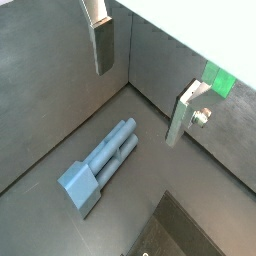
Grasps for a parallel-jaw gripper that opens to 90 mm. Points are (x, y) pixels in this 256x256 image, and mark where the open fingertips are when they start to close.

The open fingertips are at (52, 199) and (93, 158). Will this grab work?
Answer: Yes

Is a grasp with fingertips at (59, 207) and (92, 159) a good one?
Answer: Yes

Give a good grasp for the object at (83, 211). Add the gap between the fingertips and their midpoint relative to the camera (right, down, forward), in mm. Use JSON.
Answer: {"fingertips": [[61, 201], [92, 164]], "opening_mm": 63, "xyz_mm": [-77, 65, 255]}

